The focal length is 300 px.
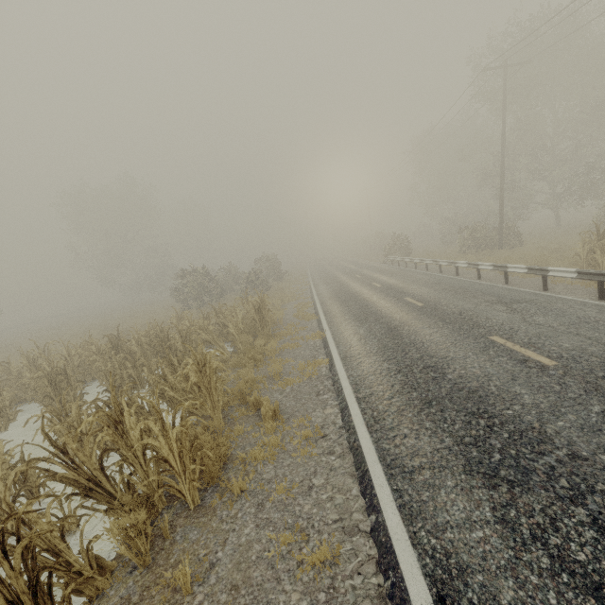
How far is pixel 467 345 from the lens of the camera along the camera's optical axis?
22.8ft

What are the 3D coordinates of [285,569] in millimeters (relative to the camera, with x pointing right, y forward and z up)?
(-172, 3145, -2776)

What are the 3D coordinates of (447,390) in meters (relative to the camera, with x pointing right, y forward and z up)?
(2.56, 5.34, -1.56)

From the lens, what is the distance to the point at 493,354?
626 cm

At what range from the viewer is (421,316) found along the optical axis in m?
9.88

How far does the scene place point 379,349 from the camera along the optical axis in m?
7.96

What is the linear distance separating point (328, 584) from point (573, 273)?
10812 mm

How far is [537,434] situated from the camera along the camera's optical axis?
3.89m

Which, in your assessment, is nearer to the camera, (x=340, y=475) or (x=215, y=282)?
(x=340, y=475)

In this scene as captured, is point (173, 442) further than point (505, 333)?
No

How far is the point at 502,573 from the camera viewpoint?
8.36ft

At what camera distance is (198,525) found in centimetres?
392

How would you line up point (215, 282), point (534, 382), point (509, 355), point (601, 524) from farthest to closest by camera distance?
1. point (215, 282)
2. point (509, 355)
3. point (534, 382)
4. point (601, 524)

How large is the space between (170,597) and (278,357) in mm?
6669

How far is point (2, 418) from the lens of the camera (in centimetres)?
934

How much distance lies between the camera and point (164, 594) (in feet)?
10.3

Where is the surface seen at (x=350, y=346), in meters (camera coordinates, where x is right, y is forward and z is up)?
(1.38, 8.73, -1.27)

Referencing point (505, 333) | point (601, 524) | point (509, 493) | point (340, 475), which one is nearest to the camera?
point (601, 524)

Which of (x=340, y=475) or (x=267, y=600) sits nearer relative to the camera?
(x=267, y=600)

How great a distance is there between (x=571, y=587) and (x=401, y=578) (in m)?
1.28

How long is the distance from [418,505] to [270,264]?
29.5 metres
